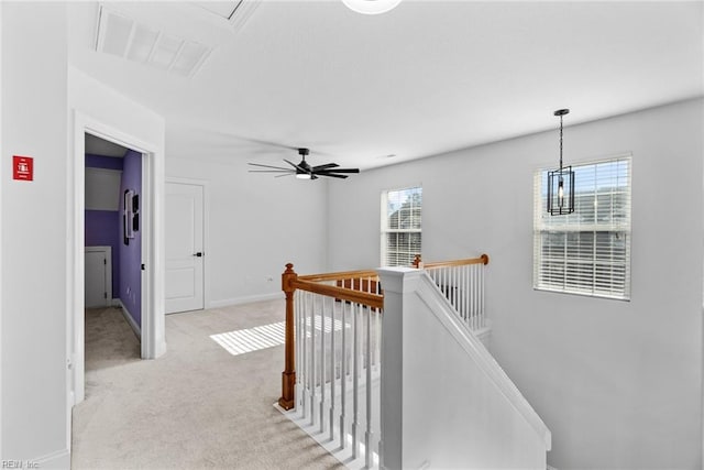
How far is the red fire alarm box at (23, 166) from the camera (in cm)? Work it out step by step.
Endpoints: (23, 155), (23, 181)
Physical span ≈ 12.2 cm
Span in the image = 181 − 155 = 26 px
Focal length ≈ 330 px
Distance = focal length × physical span ÷ span in the image = 330 × 12.2 ÷ 26 = 154.8 cm
